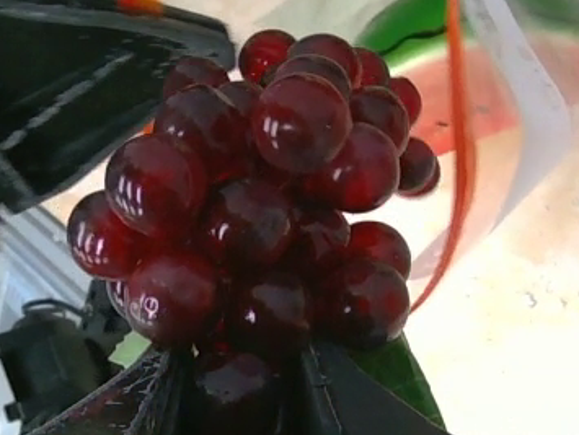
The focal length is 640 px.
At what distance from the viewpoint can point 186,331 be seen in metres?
0.11

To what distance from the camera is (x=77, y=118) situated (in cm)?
19.4

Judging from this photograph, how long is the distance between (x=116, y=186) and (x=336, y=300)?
0.150ft

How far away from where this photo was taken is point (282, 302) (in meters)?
0.12

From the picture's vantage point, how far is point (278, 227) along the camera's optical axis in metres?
0.12

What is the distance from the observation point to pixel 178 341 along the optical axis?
0.376 ft

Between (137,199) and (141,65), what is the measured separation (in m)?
0.10

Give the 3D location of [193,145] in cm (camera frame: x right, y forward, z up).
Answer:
(-1.8, 12.0, 1.3)

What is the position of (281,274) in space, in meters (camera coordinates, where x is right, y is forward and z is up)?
(-0.002, 0.121, -0.011)

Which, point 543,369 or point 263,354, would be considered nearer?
point 263,354

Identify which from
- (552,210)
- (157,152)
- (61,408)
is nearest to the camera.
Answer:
(157,152)

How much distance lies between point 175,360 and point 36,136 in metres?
0.11

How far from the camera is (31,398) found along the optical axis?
17.38 inches

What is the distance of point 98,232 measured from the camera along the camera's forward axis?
116 millimetres

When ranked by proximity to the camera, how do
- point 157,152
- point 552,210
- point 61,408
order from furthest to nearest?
point 61,408, point 552,210, point 157,152

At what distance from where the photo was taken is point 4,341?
1.495 feet

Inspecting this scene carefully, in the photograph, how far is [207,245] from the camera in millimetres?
117

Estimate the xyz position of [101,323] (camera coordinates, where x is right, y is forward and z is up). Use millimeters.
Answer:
(-178, 596, -101)

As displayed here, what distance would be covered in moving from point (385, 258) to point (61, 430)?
74 millimetres

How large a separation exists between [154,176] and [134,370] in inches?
1.29

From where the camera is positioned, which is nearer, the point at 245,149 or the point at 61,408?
the point at 245,149

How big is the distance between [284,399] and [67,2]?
0.12 meters

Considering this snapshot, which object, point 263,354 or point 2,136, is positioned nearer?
point 263,354
